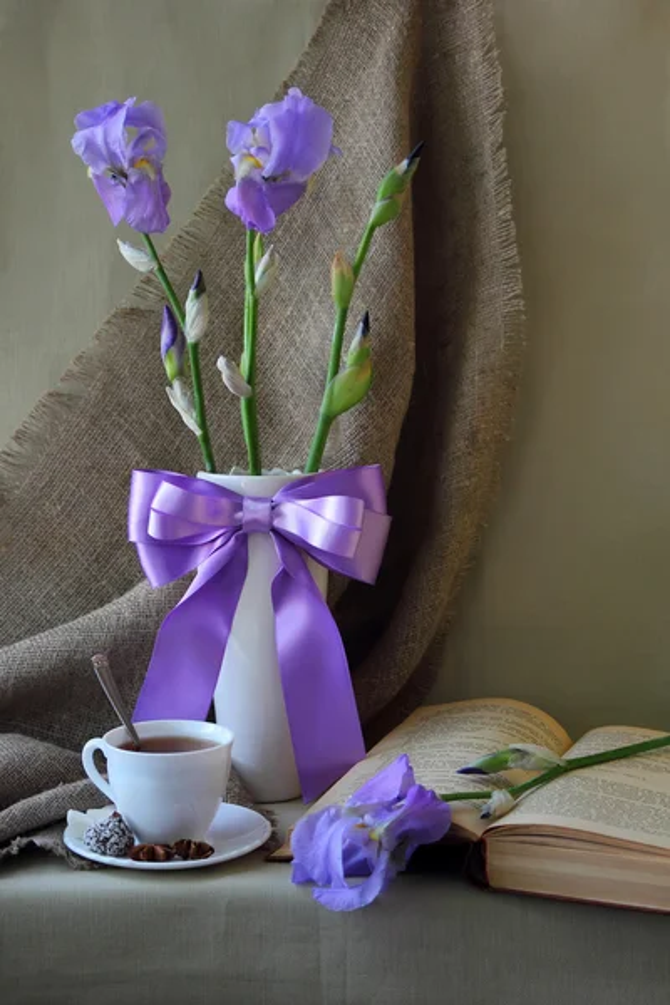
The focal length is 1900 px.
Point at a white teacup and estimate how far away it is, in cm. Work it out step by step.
Location: (164, 778)
Opposite edges: (86, 773), (226, 779)
Size in the image = sqrt((226 - 86)^2 + (779 - 773)^2) = 140 px
Real size ≈ 9.0 cm
Depth = focal length * real size / size in the image = 1900 * 9.0 / 140 = 122.1 cm
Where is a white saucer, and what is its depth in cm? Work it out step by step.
Location: (220, 836)
Opposite edges: (66, 841), (270, 833)
Size in the image = sqrt((270 - 66)^2 + (841 - 833)^2) = 204 px
Real size ≈ 13.5 cm
Depth = focal length * real size / size in the image = 1900 * 13.5 / 204 = 125.7 cm
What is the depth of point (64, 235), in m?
1.61
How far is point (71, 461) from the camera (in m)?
1.52
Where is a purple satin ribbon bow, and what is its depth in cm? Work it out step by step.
Location: (297, 600)
Opposite edges: (226, 489), (317, 794)
Size in the image = sqrt((317 - 226)^2 + (794 - 489)^2) = 318 px
Real size ≈ 22.8 cm
Depth = focal length * real size / size in the image = 1900 * 22.8 / 318 = 136.2 cm
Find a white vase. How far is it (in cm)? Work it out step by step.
Location: (258, 659)
Opposite edges: (252, 474), (262, 799)
Size in the image = sqrt((262 - 252)^2 + (799 - 474)^2) = 325 px
Real size ≈ 23.6 cm
Depth = focal length * real size / size in the image = 1900 * 23.6 / 325 = 138.0 cm
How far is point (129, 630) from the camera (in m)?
1.44
